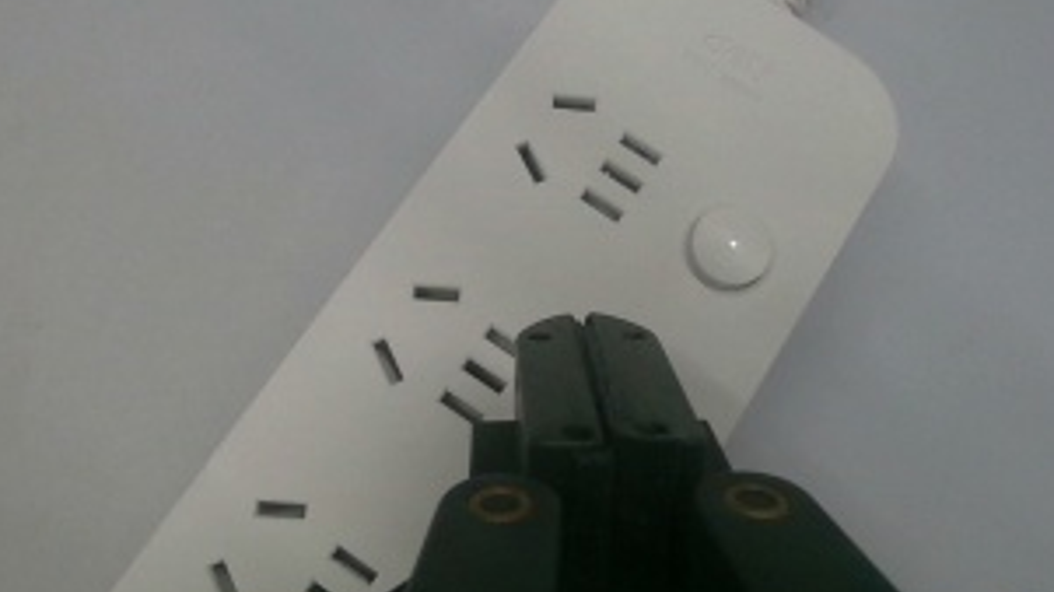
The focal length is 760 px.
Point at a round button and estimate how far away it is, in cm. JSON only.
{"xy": [730, 246], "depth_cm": 12.9}
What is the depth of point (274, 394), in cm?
12.2
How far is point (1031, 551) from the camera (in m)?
0.155
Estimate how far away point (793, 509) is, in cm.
6.8
